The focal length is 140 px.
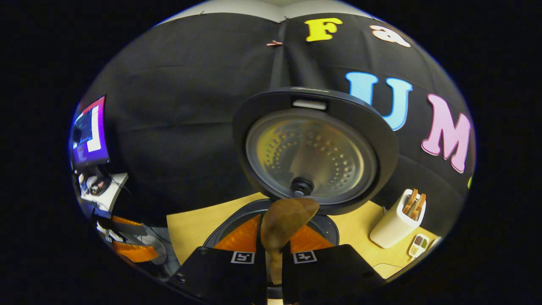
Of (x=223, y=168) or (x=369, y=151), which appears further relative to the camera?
(x=223, y=168)

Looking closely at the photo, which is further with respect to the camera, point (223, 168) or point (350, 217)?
point (223, 168)

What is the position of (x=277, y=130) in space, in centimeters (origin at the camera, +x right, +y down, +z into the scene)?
(0.8, -4.0, 18.6)

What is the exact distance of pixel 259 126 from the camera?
19.3cm

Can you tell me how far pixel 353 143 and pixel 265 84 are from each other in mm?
741

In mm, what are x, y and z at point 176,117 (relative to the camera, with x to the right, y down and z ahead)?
(-632, -285, 705)

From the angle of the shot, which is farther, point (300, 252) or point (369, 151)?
point (369, 151)

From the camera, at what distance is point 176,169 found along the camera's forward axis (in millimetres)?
805

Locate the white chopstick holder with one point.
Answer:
(396, 224)

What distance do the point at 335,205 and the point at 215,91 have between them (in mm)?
958

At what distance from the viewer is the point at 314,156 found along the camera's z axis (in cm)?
18.7

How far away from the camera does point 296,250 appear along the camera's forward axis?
0.236ft

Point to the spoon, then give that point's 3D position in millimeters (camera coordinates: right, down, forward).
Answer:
[283,222], at (8, 57, 91)

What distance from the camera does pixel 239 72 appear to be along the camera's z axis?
2.394 ft

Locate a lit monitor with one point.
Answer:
(89, 131)

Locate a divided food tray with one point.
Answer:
(417,245)

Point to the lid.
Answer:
(315, 152)

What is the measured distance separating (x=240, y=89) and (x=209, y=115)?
289 millimetres

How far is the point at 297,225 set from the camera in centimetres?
9.1

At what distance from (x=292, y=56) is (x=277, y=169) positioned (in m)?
0.738

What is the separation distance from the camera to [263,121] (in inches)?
7.13

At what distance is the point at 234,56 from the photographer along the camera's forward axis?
2.219 feet
